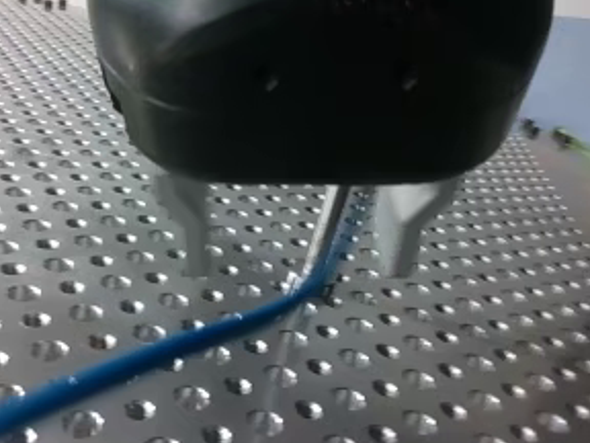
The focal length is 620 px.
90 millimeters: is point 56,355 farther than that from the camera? yes
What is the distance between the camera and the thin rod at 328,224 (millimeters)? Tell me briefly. The camera sees the thin rod at 328,224 at a depth of 218 millimeters.
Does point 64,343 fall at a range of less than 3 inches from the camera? no
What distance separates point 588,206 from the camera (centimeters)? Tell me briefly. The estimated depth of point 588,206 from the camera is 41.4 centimeters.
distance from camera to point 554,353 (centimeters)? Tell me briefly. Seen from the camera, point 554,353 lies at a depth of 22.7 centimeters.
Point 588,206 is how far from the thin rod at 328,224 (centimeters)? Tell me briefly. The distance of the thin rod at 328,224 from point 588,206 is about 26.4 centimeters.
